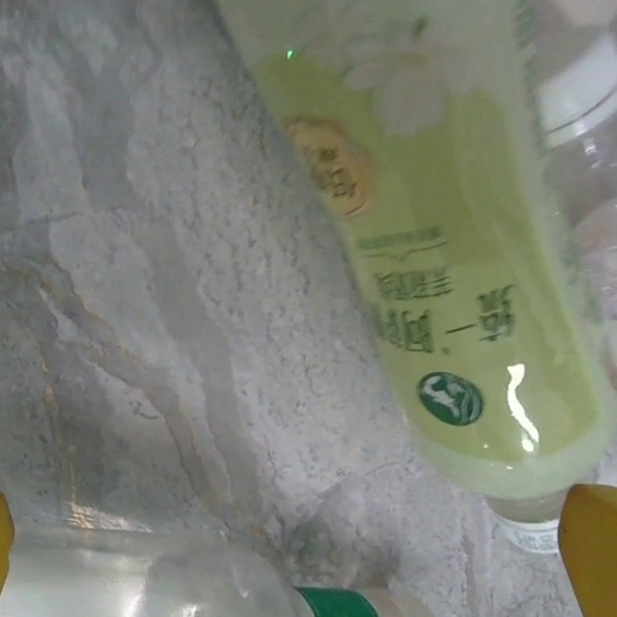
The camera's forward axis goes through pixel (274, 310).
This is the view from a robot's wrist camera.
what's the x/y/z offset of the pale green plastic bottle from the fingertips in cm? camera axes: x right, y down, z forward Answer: 5.3, -2.9, 3.9
